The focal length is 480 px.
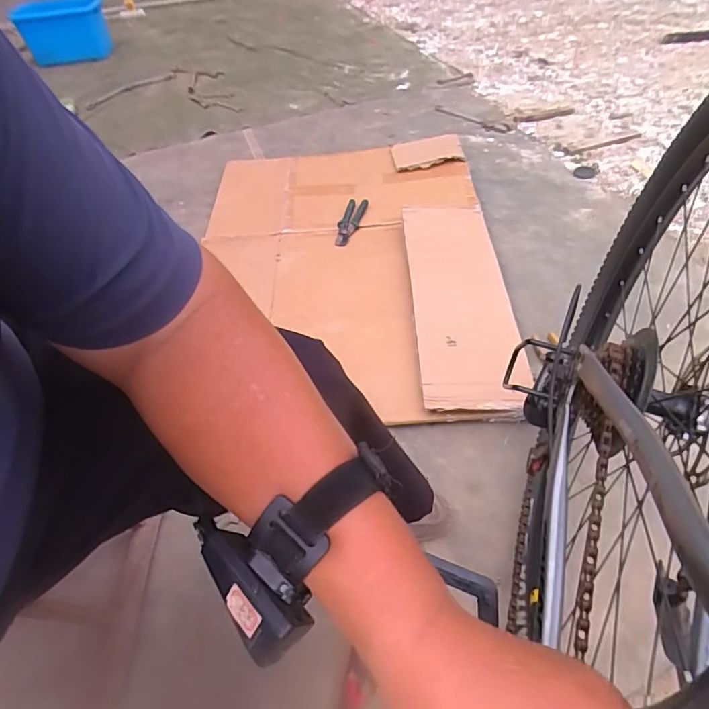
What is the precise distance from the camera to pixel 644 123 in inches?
55.43

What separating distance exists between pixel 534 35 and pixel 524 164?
115.4cm

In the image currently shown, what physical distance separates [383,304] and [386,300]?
0.010m

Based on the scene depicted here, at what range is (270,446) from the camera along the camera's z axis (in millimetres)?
242

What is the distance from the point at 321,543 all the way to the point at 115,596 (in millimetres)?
605

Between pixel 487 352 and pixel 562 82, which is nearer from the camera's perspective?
pixel 487 352

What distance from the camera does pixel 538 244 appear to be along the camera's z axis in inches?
43.74

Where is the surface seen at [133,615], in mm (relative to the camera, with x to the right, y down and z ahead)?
(-307, 362, 665)

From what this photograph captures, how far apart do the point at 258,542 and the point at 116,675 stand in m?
0.555

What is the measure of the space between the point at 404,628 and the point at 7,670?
67.0 centimetres

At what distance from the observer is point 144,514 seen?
0.365m

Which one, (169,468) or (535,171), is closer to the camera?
(169,468)

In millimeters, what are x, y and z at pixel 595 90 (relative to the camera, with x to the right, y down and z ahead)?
(813, -892, 1615)

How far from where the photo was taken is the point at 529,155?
4.475 feet

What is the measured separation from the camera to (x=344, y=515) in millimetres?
227

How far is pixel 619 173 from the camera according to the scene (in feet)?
4.202

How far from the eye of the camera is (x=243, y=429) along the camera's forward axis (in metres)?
0.243

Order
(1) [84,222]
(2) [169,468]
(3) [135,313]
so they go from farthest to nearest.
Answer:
(2) [169,468]
(3) [135,313]
(1) [84,222]

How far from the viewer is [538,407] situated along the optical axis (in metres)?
0.529

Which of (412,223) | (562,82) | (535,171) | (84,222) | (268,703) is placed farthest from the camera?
(562,82)

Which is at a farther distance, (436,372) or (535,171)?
(535,171)

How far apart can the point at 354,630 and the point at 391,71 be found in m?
2.133

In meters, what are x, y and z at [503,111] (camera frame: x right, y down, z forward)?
(0.478, -0.779, 1.531)
